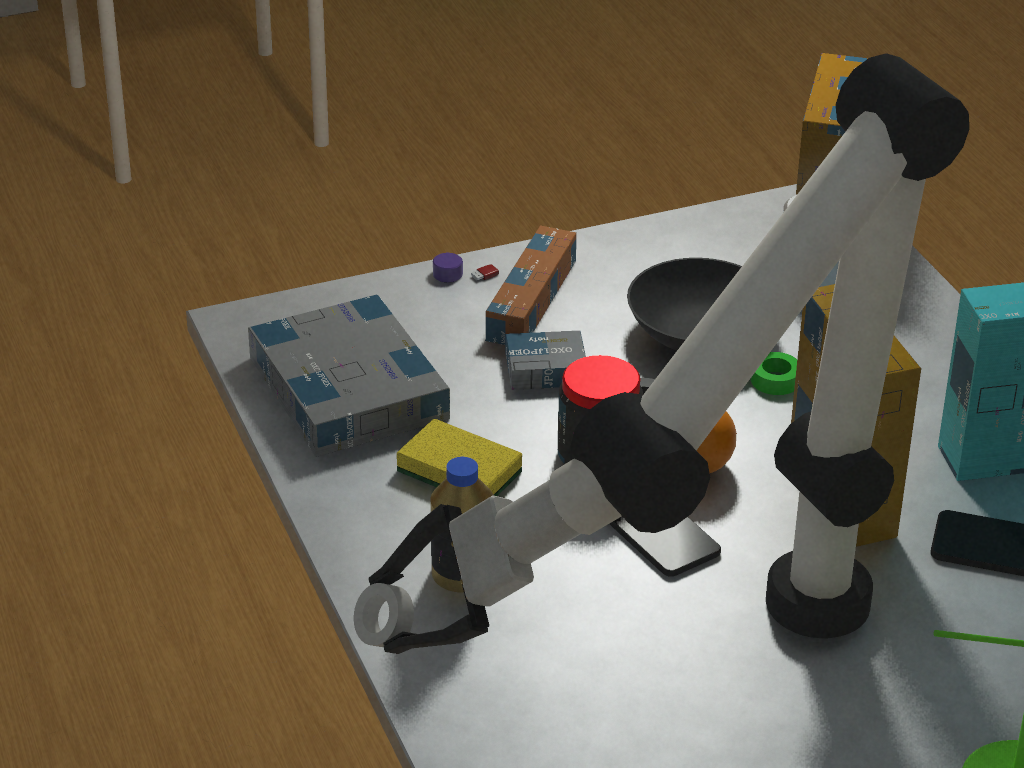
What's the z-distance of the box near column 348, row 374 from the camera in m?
Approx. 2.47 metres
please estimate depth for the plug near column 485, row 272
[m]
Approx. 2.69 metres
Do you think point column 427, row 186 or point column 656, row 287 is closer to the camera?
Point column 656, row 287
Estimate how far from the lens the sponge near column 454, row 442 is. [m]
Approx. 2.40 metres
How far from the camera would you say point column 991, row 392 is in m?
Approx. 2.33 metres
